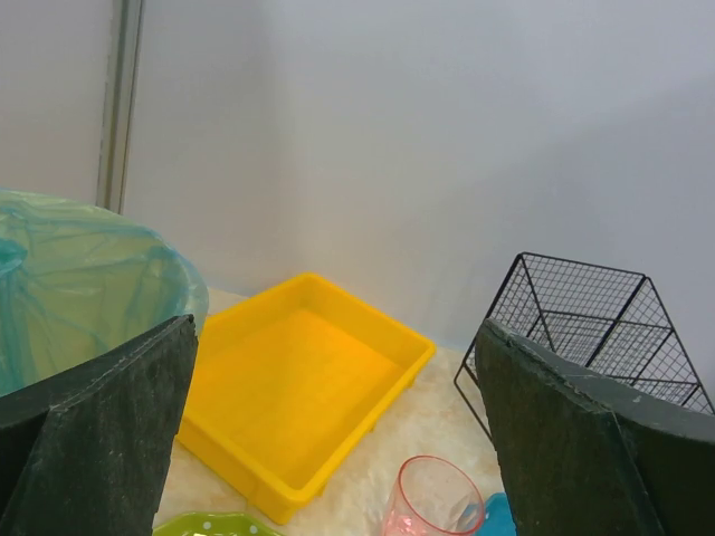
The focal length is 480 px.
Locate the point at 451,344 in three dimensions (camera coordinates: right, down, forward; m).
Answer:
(0.169, 0.139, 0.884)

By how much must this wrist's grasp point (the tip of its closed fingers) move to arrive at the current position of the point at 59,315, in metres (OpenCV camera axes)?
(-0.252, 0.022, 0.256)

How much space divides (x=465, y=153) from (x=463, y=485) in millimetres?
470

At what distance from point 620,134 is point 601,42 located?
0.137 m

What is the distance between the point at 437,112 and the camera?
70.8cm

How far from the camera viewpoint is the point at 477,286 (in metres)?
0.840

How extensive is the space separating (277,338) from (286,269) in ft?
0.444

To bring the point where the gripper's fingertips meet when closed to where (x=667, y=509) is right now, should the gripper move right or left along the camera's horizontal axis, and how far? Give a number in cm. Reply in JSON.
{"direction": "right", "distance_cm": 4.9}

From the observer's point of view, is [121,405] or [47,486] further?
[121,405]

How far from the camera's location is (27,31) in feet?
1.532

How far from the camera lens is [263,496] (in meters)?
0.445

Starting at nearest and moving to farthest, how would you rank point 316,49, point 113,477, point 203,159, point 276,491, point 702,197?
point 113,477 → point 276,491 → point 316,49 → point 203,159 → point 702,197

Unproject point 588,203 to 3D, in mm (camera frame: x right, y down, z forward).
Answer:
(365, -102, 783)

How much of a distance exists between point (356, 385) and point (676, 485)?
2.094 ft

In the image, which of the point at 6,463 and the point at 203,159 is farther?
the point at 203,159

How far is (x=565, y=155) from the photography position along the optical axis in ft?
2.450

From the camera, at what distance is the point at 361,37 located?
2.161 ft

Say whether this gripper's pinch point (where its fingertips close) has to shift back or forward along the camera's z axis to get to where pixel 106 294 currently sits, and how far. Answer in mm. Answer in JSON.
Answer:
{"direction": "forward", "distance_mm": 253}

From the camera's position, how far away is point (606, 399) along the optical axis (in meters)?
0.086

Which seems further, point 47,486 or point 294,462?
point 294,462

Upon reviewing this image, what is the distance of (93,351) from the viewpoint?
0.428 metres

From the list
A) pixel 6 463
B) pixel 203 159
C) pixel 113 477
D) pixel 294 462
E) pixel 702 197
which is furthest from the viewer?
pixel 702 197

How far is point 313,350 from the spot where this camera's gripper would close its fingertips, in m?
0.590

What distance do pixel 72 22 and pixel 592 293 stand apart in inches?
33.84

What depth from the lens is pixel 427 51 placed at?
67.2 centimetres

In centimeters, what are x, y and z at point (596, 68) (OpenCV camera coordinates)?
(33.5, -28.0, 69.3)

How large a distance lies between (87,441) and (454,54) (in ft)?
2.296
